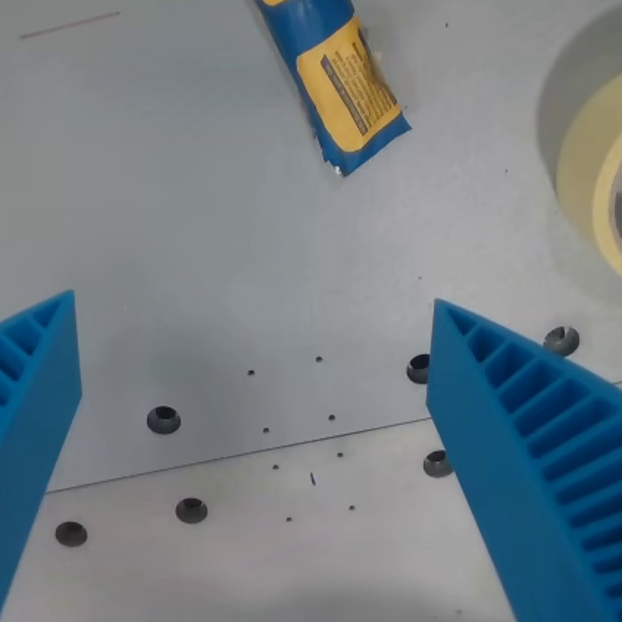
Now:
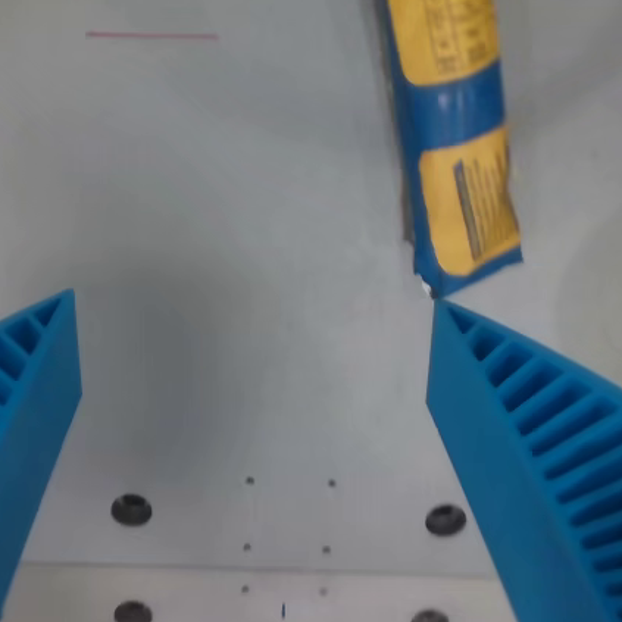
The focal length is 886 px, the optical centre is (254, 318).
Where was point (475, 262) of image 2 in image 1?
[365, 136]
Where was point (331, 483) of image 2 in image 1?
[318, 359]
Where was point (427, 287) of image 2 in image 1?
[337, 169]
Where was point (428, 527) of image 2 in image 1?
[411, 378]
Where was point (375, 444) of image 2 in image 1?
[344, 317]
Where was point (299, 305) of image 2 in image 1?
[246, 213]
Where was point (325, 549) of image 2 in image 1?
[331, 417]
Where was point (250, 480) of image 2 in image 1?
[251, 372]
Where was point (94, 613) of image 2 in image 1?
[159, 516]
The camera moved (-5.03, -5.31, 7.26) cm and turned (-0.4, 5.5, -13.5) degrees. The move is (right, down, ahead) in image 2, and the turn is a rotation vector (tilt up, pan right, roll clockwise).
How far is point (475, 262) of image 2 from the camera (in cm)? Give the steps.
In image 1: (365, 136)
Lens distortion: small
Without the rotation = (365, 136) rotated by (0.4, -5.5, 13.5) degrees = (320, 152)
Disparity in x = 320 - 475 = -155 px
Pixels from centre = 320 - 254 = 66 px
Depth = (focal length * move right - pixels from centre * move ahead) / disparity = (886 * (-5.03) - 66 * 7.26) / (-155) = (-4456.58 - 479.16) / (-155) = -4935.74 / (-155) = 31.8 cm
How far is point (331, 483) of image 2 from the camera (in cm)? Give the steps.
In image 1: (318, 359)
Lens distortion: small
Without the rotation = (318, 359) rotated by (0.4, -5.5, 13.5) degrees = (223, 357)
Disparity in y = 357 - 483 = -126 px
Pixels from centre = 357 - 318 = 39 px
Depth = (focal length * move down - pixels from centre * move ahead) / disparity = (886 * (-5.31) - 39 * 7.26) / (-126) = (-4704.66 - 283.14) / (-126) = -4987.8 / (-126) = 39.6 cm
